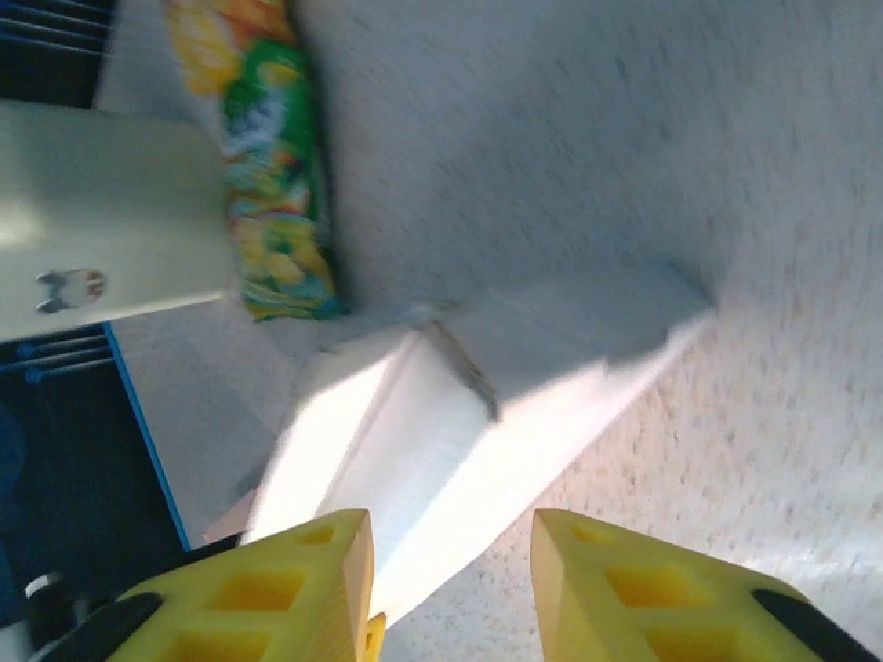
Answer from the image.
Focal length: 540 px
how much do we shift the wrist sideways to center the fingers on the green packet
10.2 centimeters to the left.
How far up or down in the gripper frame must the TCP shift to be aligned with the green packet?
1.5 centimeters up.
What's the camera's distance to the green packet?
31.4 centimeters.
